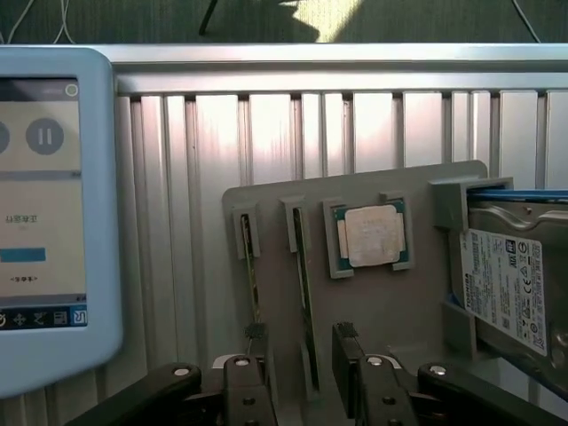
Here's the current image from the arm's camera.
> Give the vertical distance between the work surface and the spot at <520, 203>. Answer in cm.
8.6 centimetres.
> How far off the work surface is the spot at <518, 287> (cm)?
8.7 centimetres.
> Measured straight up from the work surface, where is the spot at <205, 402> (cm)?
17.8 centimetres.
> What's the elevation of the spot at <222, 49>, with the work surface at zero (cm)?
0.0 centimetres.
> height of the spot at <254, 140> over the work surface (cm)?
0.0 centimetres.
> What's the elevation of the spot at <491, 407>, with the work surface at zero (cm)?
19.5 centimetres.
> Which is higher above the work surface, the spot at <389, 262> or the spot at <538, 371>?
The spot at <538, 371>.
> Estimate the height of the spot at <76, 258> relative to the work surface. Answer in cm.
3.4 centimetres.
